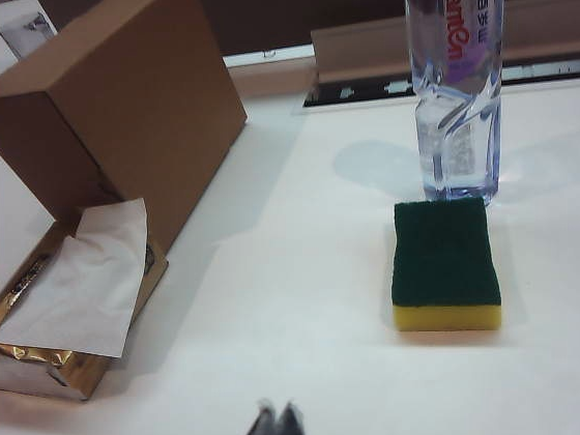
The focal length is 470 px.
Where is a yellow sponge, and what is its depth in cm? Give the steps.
Position in the image: (445, 265)
Edges: (394, 264), (493, 264)
Size in the image = 493 - 394 = 99 px
Real size ≈ 6.7 cm
Distance = focal length * real size / size in the image = 470 * 6.7 / 99 = 31.8 cm
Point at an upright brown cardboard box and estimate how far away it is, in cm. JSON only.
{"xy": [116, 107], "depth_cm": 38.7}
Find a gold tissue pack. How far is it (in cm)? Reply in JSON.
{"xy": [61, 314], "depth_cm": 33.6}
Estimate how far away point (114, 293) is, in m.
0.350
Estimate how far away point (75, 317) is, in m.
0.335
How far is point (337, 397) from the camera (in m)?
0.305
